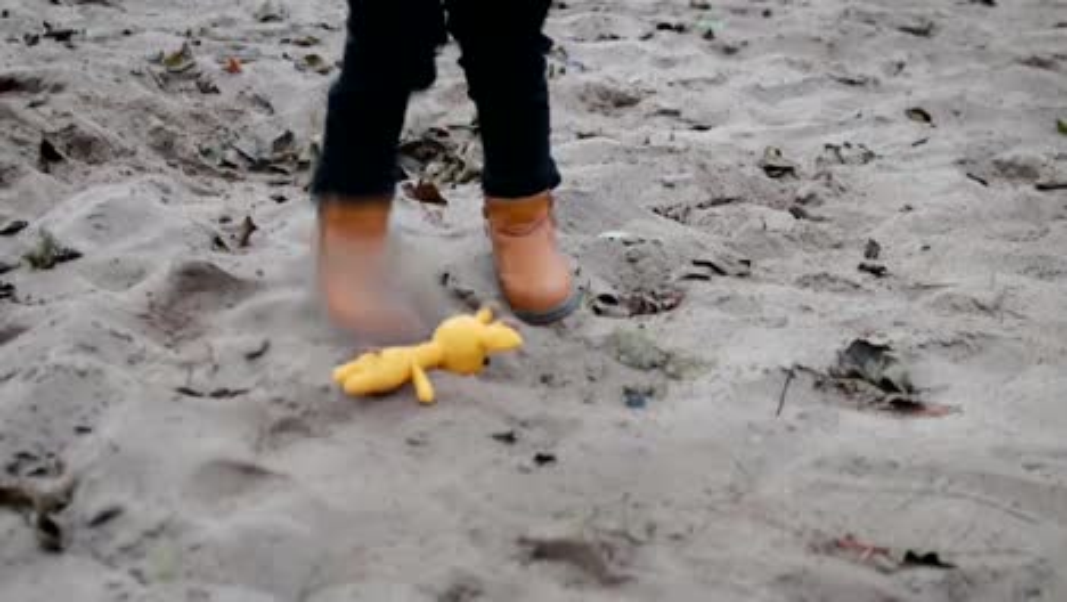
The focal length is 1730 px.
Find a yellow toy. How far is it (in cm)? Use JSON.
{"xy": [434, 354], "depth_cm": 161.3}
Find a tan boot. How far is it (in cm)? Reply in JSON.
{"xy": [361, 270], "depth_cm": 169.5}
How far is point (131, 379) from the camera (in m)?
1.555
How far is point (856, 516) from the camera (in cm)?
148.0
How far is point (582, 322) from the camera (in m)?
1.758
